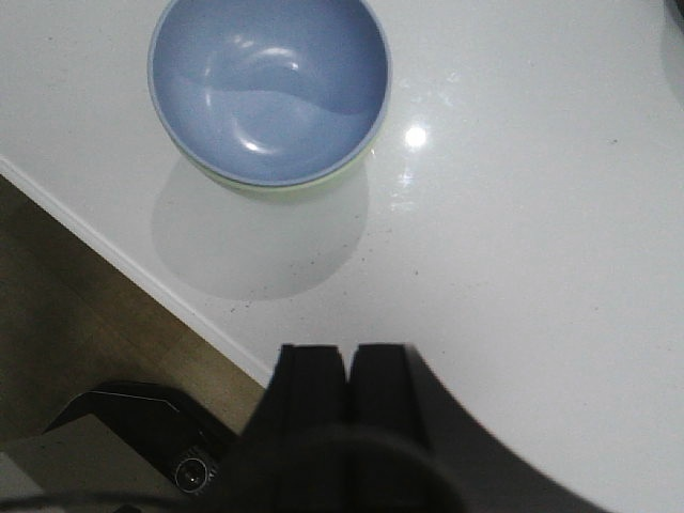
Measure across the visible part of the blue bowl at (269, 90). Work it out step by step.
Physical size ≈ 13.2 cm
Edge pixels: (151, 93), (388, 93)
Size in pixels = 388 - 151 = 237 px
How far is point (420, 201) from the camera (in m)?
0.349
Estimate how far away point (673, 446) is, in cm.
29.5
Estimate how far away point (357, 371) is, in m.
0.102
